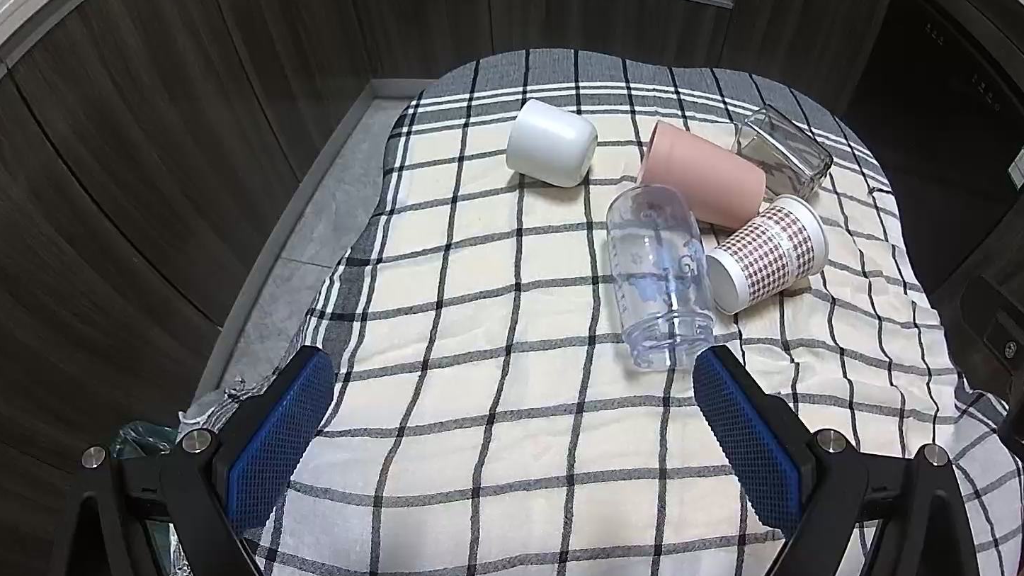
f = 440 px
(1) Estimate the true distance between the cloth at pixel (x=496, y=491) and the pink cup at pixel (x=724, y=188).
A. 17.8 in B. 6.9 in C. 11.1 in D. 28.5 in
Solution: C
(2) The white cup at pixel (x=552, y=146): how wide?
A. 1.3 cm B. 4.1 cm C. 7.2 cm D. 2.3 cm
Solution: C
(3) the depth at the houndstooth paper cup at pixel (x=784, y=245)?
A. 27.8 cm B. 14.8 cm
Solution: A
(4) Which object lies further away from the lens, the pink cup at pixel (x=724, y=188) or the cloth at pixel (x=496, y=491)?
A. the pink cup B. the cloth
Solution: A
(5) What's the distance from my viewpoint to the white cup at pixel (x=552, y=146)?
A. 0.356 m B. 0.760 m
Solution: A
